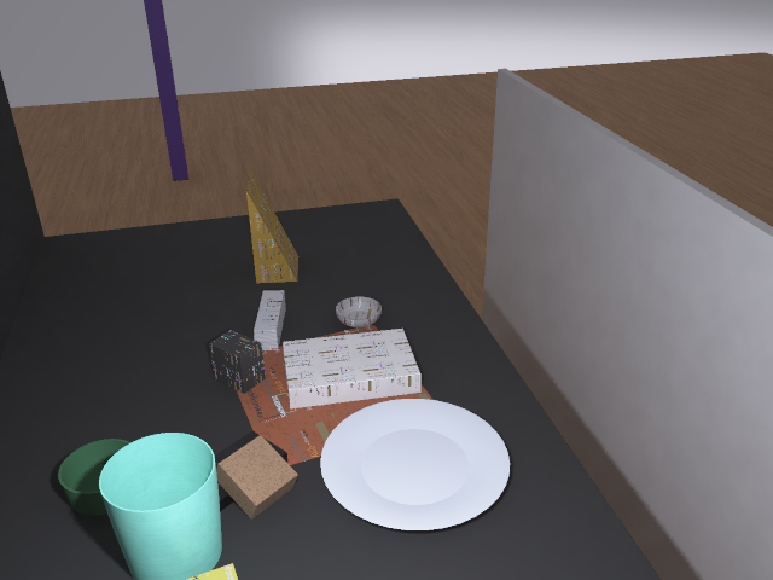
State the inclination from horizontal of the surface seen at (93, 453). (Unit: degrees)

About 87°.

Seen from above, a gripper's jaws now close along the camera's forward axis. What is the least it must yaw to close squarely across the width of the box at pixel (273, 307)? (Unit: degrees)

About 89°.

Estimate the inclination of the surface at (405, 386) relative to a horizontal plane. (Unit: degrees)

About 90°.

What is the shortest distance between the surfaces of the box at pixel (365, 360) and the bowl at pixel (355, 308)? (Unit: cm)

About 5.3 cm.

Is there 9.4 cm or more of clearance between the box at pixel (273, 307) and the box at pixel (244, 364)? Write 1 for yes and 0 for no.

0

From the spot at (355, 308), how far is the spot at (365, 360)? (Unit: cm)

About 20.9 cm.

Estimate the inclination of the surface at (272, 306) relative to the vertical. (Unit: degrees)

About 90°.

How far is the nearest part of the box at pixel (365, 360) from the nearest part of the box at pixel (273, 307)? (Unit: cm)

About 3.0 cm.

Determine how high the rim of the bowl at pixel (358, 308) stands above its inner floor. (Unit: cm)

About 2.2 cm.

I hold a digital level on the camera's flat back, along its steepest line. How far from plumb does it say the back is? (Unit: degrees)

About 30°.

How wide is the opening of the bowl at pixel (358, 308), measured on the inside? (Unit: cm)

About 7.9 cm.

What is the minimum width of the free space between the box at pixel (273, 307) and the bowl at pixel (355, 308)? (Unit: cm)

About 9.5 cm.

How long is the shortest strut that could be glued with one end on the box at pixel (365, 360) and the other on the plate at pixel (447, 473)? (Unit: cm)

About 3.0 cm.

